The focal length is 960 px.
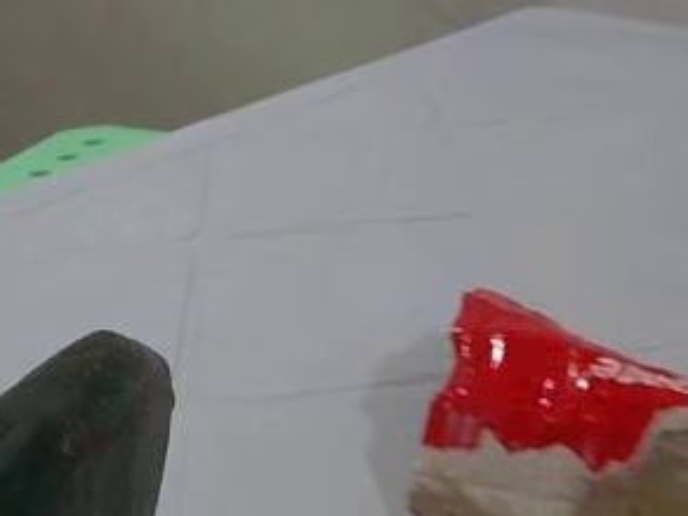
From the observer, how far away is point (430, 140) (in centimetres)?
45.7

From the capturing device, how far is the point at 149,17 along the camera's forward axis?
0.96 metres

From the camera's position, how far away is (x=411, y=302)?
0.31m

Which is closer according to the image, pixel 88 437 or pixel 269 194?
pixel 88 437

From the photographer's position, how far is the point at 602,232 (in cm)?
36.1

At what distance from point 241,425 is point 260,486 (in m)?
0.03

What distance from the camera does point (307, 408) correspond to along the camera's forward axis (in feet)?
0.84

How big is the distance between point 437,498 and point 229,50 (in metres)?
0.77

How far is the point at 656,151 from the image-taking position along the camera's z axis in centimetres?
44.4

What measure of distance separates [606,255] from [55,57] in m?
0.84

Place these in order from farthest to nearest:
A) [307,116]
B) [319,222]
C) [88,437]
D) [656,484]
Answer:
[307,116] → [319,222] → [656,484] → [88,437]

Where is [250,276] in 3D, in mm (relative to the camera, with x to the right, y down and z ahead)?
(-31, 7, 326)

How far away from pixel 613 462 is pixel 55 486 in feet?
0.51

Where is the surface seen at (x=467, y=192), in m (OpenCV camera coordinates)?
(0.052, -0.027, 0.398)

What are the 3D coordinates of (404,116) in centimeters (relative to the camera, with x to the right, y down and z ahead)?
(3.1, -7.1, 49.1)

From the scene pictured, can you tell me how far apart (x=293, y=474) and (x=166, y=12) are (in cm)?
78.7

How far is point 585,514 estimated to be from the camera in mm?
202

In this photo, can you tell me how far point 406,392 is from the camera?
0.862ft

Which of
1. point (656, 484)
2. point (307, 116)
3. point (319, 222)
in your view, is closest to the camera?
point (656, 484)

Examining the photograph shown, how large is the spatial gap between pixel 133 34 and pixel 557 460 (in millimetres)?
855

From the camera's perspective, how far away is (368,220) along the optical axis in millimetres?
370

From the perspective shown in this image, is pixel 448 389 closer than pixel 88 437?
No
